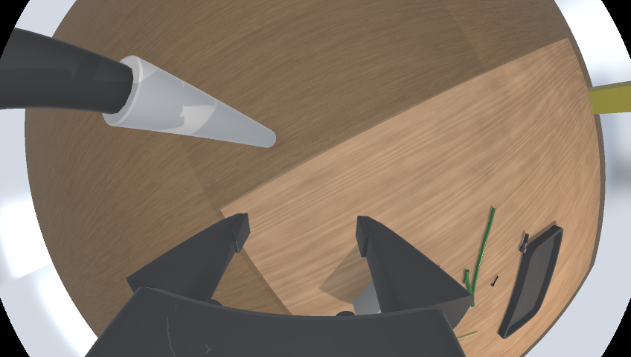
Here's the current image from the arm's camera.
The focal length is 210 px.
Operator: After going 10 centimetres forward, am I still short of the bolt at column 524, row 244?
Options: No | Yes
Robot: No
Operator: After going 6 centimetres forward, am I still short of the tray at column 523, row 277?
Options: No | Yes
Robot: No
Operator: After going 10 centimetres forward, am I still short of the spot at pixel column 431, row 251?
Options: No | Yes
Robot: No
